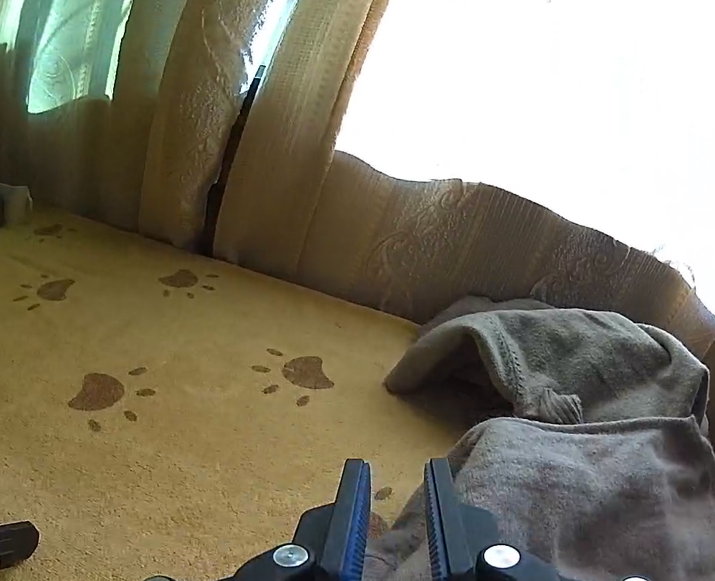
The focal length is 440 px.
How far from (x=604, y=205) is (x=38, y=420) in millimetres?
509

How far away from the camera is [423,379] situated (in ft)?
1.11

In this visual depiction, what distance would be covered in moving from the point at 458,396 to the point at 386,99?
27.6cm

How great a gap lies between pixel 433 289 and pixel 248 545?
33.3cm

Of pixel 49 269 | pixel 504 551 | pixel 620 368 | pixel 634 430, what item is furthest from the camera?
pixel 49 269

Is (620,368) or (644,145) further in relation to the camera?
(644,145)

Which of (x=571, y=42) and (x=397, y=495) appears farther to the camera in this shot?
(x=571, y=42)

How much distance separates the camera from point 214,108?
0.38 meters

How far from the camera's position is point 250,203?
0.45 metres

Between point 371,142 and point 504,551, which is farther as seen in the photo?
point 371,142

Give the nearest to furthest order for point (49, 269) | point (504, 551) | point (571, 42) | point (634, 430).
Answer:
point (504, 551), point (634, 430), point (571, 42), point (49, 269)

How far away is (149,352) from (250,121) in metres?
0.24

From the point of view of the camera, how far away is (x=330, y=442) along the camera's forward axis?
0.913 ft

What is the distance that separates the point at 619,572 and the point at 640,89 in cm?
41.1

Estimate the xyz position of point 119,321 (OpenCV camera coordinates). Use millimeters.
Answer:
(-204, 19, 337)

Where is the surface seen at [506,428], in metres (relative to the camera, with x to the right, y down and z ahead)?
(0.081, 0.074, 0.223)

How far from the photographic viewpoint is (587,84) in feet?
1.14

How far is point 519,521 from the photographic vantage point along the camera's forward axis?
166mm

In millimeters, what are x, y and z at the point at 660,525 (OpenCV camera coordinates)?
(168, 125, 176)

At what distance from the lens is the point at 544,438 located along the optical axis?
21.8 centimetres

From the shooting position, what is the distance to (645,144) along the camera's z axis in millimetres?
354

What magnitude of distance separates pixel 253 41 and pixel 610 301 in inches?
17.63

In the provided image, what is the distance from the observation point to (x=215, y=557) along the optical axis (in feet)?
0.59
